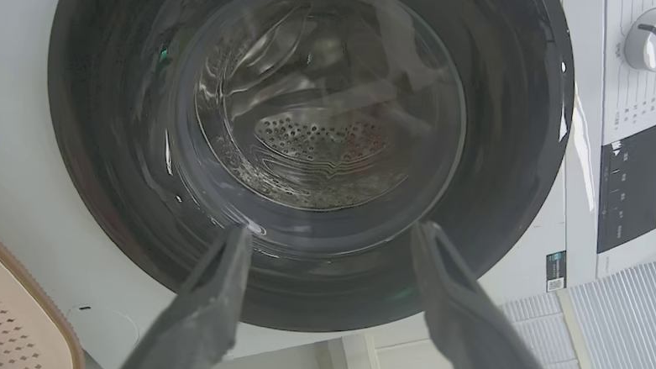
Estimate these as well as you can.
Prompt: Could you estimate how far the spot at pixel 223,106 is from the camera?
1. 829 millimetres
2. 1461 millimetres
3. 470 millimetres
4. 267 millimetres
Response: 3. 470 millimetres

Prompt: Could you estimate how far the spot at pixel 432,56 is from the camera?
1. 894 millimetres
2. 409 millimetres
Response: 2. 409 millimetres

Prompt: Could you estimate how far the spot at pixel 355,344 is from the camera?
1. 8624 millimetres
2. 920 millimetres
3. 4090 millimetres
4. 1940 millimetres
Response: 4. 1940 millimetres

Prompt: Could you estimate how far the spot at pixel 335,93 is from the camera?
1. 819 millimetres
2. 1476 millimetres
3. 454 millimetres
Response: 3. 454 millimetres

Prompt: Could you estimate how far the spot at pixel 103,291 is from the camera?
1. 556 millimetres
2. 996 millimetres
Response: 1. 556 millimetres

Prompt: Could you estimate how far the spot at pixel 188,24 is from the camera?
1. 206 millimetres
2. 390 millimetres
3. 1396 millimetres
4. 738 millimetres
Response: 2. 390 millimetres

